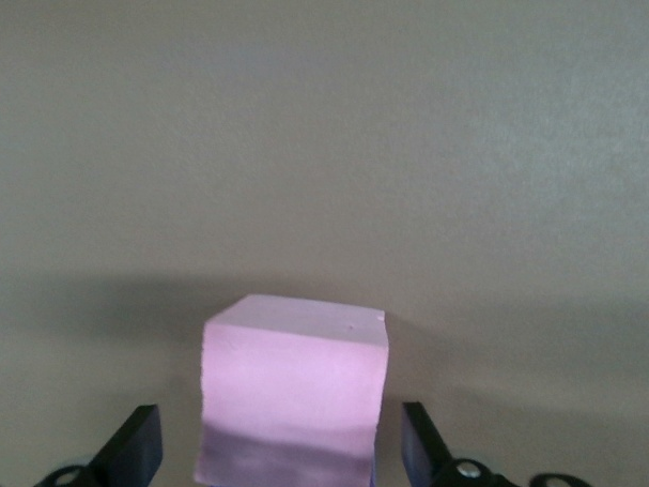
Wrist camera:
Taken left-right from the claw, the block at (293, 368) is located 0.5 cm right.
